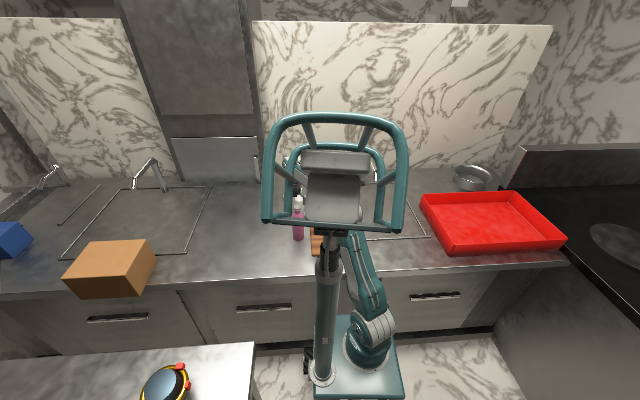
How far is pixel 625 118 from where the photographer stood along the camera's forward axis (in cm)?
212.9

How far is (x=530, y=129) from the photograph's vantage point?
9.838ft

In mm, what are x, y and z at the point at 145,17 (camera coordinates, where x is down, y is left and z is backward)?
(-783, 749, -1130)

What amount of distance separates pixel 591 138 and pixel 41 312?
410.0cm

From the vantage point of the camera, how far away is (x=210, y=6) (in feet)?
3.693

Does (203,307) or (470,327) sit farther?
(470,327)

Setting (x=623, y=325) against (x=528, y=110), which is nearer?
(x=623, y=325)

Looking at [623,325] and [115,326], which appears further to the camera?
[115,326]

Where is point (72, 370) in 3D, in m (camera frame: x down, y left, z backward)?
(0.552, 0.801, -0.852)

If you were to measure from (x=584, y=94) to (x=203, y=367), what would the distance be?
3.562 meters

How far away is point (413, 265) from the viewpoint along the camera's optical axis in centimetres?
118.2

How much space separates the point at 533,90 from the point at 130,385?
13.373 feet

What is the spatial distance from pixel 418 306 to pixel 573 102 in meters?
2.628

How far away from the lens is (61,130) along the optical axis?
1.490 m

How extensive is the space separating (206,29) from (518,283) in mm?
2044

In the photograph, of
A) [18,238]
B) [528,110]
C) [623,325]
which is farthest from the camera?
[528,110]

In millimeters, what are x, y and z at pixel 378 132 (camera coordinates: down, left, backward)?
(-426, -369, -1660)

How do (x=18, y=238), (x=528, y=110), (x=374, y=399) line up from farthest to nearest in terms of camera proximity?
(x=528, y=110) > (x=18, y=238) > (x=374, y=399)

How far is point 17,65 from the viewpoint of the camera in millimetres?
1281

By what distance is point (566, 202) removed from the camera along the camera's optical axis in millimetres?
1501

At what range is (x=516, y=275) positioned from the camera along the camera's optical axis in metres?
1.412

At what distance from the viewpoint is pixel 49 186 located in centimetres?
158.4

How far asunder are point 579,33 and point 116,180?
403.8 cm
